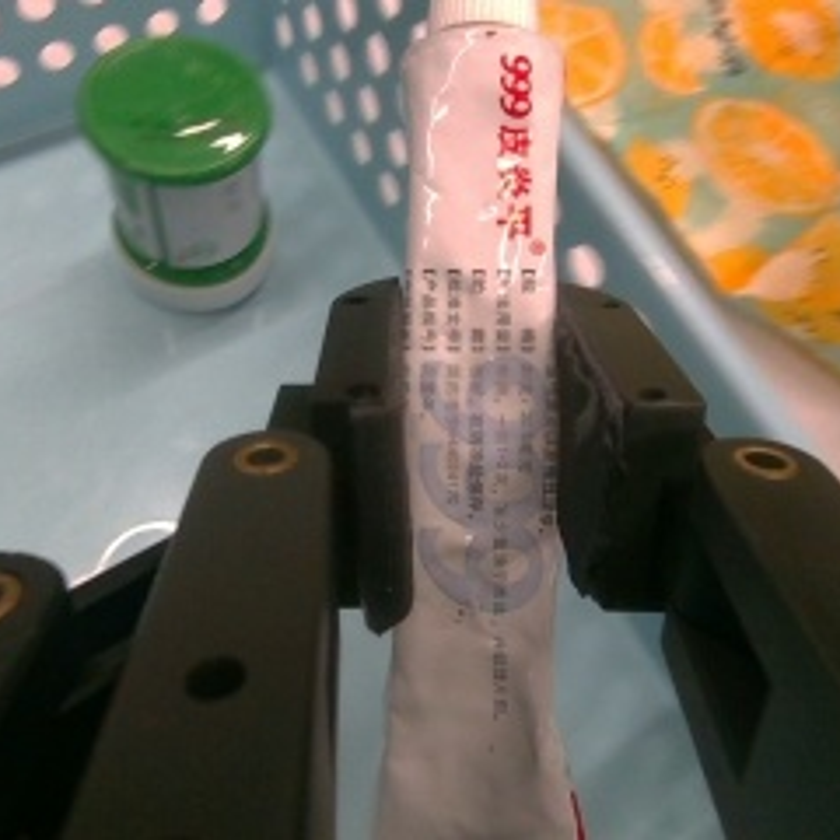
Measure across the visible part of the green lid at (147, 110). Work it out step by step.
True size ≈ 3.8 cm
Opposite edges: (78, 110), (267, 110)
Apparent size = 267 - 78 = 189 px
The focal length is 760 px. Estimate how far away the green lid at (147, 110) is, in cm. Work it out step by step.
Depth = focal length × true size / apparent size = 760 × 3.8 / 189 = 15.3 cm
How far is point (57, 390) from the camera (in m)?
0.188
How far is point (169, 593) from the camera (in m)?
0.060
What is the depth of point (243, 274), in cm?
19.4
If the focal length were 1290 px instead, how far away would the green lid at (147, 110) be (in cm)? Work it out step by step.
Depth = focal length × true size / apparent size = 1290 × 3.8 / 189 = 25.9 cm
